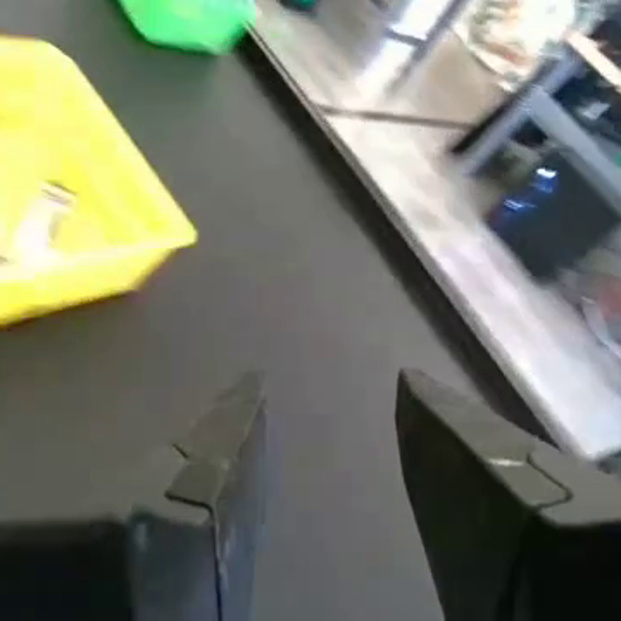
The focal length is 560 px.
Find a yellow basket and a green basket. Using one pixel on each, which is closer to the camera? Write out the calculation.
Yellow basket: pixel (38, 213), depth ~ 31.3 cm
Green basket: pixel (207, 26), depth ~ 51.5 cm
Compare the depths: 31.3 < 51.5
Closer: yellow basket
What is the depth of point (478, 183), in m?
3.091
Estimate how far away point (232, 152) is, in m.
0.469
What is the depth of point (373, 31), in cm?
342.7
